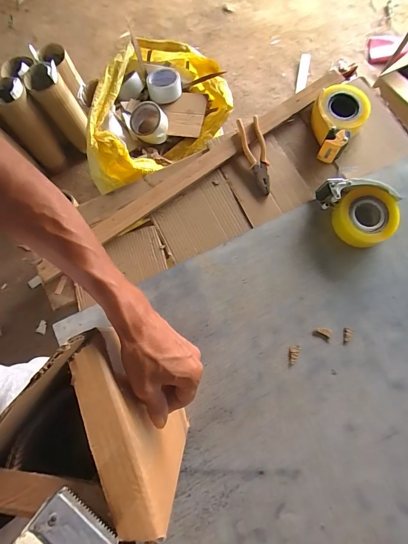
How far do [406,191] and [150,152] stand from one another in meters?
0.617

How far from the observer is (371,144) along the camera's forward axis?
2.269 feet

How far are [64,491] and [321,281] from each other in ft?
1.850

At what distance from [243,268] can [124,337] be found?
39.5 centimetres

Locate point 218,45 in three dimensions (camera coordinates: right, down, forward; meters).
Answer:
(0.077, -1.200, 1.571)

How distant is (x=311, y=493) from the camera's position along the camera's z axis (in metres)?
0.557

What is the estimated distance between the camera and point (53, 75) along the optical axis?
111.3 centimetres

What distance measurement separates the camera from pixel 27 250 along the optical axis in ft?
4.834

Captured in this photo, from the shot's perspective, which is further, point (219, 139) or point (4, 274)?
point (4, 274)

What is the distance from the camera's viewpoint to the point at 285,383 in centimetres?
59.9

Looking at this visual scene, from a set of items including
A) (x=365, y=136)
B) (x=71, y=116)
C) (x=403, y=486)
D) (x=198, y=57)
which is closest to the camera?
(x=403, y=486)

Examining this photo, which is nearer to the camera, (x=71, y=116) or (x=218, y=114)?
(x=218, y=114)

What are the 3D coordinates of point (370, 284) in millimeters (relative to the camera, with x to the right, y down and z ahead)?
(358, 27, 639)

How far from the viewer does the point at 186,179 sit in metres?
0.688

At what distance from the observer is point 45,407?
0.295 meters

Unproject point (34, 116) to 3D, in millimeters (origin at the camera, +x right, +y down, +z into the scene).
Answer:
(-679, -623, 1186)

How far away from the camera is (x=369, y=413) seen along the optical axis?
58.7cm

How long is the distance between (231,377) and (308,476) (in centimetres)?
22.8

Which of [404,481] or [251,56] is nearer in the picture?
[404,481]

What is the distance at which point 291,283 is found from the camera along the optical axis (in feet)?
2.095

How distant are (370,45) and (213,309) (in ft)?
5.931

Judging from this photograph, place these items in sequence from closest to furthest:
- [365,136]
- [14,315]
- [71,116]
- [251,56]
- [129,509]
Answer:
[129,509] < [365,136] < [71,116] < [14,315] < [251,56]

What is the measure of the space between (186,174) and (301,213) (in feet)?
0.910
